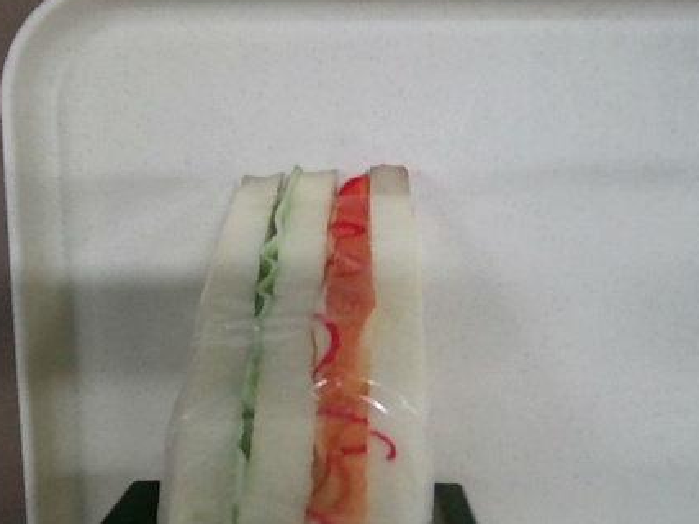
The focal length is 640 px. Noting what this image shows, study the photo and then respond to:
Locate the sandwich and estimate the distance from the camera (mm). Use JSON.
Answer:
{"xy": [303, 424], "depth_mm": 125}

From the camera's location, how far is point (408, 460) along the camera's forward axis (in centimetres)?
12.3

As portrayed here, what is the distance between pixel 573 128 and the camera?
0.613 ft

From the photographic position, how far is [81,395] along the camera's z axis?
7.47 inches

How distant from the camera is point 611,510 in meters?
0.191

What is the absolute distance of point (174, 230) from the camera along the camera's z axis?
188 mm

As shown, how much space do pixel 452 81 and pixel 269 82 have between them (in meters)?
0.053

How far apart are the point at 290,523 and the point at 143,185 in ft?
0.373

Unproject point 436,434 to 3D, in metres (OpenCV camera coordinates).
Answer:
(0.026, 0.053, 0.190)

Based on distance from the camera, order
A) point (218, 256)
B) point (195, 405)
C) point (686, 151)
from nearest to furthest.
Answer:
point (195, 405) → point (218, 256) → point (686, 151)

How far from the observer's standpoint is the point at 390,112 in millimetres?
186

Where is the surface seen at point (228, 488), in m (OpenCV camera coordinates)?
(-0.023, 0.042, 0.116)

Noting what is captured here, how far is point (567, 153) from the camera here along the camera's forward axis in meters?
0.187

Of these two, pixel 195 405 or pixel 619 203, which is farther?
pixel 619 203

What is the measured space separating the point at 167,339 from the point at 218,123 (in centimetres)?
6.5

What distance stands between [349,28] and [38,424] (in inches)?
5.78

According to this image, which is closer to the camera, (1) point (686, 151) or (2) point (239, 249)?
(2) point (239, 249)

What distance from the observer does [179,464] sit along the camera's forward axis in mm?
121
